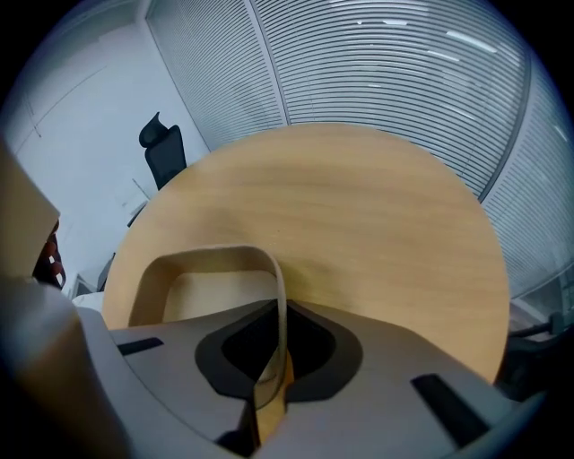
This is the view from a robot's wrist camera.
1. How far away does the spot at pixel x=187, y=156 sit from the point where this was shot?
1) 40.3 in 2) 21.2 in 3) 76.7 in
1
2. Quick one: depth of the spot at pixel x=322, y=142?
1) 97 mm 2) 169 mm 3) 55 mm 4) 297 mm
4
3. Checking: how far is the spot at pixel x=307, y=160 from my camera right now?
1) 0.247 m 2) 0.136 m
1
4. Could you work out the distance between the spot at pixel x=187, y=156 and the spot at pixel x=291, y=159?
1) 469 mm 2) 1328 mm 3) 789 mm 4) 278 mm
2
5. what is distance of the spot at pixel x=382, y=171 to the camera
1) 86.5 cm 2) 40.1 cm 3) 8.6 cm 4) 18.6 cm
4
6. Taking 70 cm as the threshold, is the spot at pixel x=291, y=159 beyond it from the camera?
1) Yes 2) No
2
